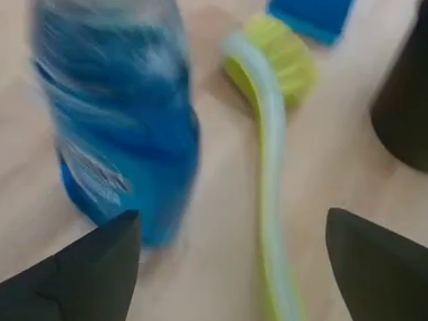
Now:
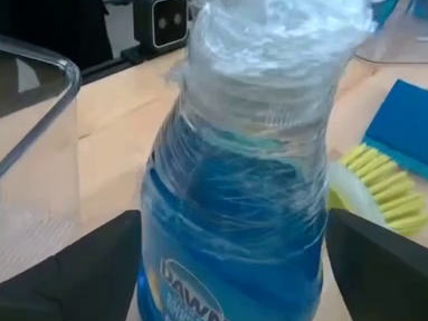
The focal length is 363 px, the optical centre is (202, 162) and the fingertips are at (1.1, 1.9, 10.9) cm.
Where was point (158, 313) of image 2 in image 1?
[82, 190]
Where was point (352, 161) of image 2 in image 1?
[251, 31]
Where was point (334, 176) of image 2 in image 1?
[233, 44]
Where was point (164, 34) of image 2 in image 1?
out of view
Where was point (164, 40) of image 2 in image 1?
out of view
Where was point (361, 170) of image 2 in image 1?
[259, 38]
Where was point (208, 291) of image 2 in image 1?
[105, 158]
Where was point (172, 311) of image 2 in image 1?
[89, 184]
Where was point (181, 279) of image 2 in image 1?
[86, 153]
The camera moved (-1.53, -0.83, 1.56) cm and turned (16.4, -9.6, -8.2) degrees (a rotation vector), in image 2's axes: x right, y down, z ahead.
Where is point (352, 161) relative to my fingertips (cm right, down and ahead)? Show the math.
Same point in image 1: (251, 31)
Lens distortion: small
Without the rotation = (251, 31) rotated by (-16.4, 9.6, 8.2) degrees = (321, 150)
Parallax in x = 321 - 352 = -31 px
Pixels from centre = 321 - 202 = 119 px
Depth = (focal length × move right - pixels from centre × move ahead) / parallax = (363 × (-1.53) - 119 × 1.56) / (-31) = (-555.39 - 185.64) / (-31) = -741.03 / (-31) = 23.9 cm
Right of the camera = (x - centre x) × depth / focal length = (352 - 202) × 23.9 / 363 = 9.9 cm
Down from the camera = (y - centre y) × depth / focal length = (161 - 162) × 23.9 / 363 = -0.1 cm
Offset = (right, down, depth) - fingertips = (9.9, -0.1, 23.9) - (1.1, 1.9, 10.9) = (8.8, -2.0, 13.0) cm
Is that point where the fingertips would close? no
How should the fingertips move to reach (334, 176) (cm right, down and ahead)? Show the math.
Same point in image 1: (233, 44)
Lens distortion: small
Without the rotation = (233, 44) rotated by (-16.4, 9.6, 8.2) degrees = (302, 160)
Parallax in x = 302 - 334 = -32 px
Pixels from centre = 302 - 202 = 100 px
Depth = (focal length × move right - pixels from centre × move ahead) / parallax = (363 × (-1.53) - 100 × 1.56) / (-32) = (-555.39 - 156) / (-32) = -711.39 / (-32) = 22.2 cm
Right of the camera = (x - centre x) × depth / focal length = (334 - 202) × 22.2 / 363 = 8.1 cm
Down from the camera = (y - centre y) × depth / focal length = (176 - 162) × 22.2 / 363 = 0.9 cm
Offset = (right, down, depth) - fingertips = (8.1, 0.9, 22.2) - (1.1, 1.9, 10.9) = (7.0, -1.0, 11.3) cm
Is that point where the fingertips would close? no
